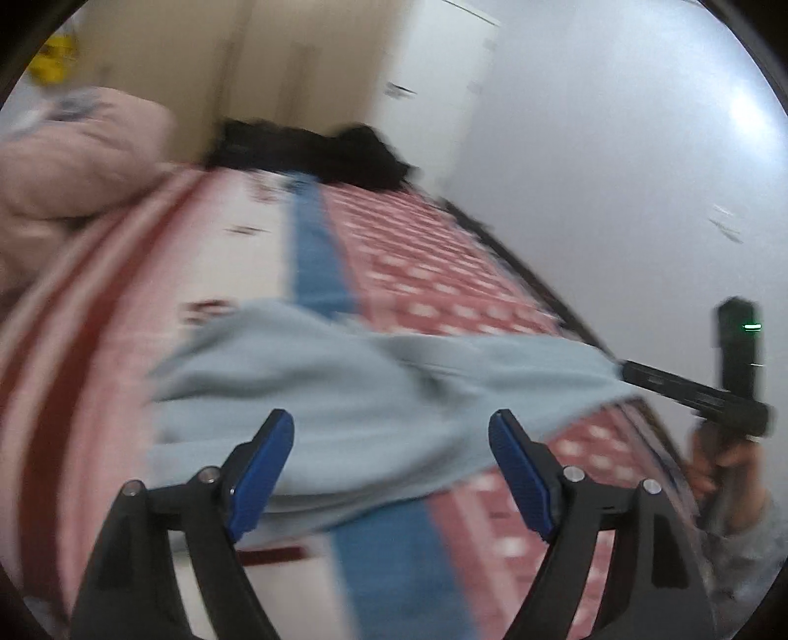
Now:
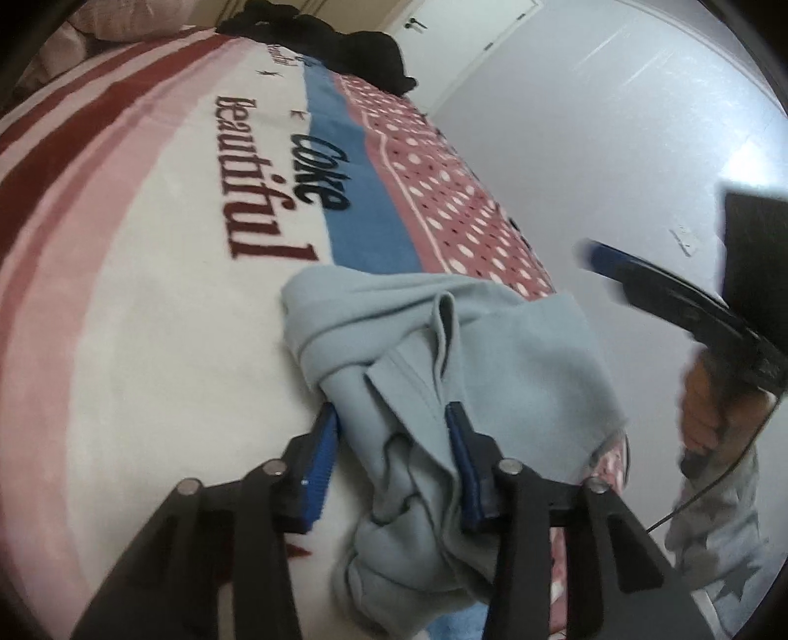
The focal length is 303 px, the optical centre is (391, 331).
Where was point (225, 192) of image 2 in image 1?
hidden
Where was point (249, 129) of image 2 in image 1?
hidden
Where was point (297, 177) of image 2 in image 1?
hidden
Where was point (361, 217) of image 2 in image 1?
hidden
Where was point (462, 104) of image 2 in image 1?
[472, 157]
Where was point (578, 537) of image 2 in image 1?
on the gripper
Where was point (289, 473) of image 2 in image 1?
on the gripper
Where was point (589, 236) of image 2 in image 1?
[636, 257]
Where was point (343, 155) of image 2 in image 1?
hidden
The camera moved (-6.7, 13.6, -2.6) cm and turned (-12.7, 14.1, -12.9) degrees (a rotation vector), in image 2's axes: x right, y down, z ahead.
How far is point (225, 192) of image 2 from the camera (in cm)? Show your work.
Same point in image 1: hidden, so can't triangulate
Depth by eye ≈ 17.1 cm
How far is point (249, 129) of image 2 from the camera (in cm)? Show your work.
Same point in image 1: hidden, so can't triangulate
Depth by eye ≈ 22.7 cm
